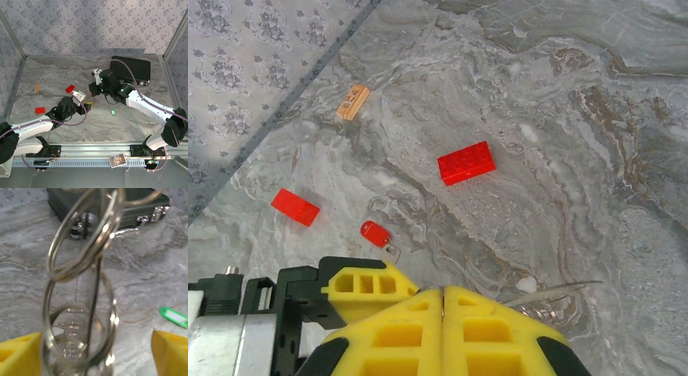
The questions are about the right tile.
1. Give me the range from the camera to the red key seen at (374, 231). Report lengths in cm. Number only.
38.1
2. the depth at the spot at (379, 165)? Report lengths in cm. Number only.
43.1
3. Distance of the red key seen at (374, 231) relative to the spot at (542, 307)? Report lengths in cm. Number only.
21.1
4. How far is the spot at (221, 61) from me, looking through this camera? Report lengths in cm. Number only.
50.4
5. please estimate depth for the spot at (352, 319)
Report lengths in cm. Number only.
18.8
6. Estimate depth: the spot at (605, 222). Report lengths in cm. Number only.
29.6
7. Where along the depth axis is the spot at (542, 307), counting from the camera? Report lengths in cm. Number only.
28.3
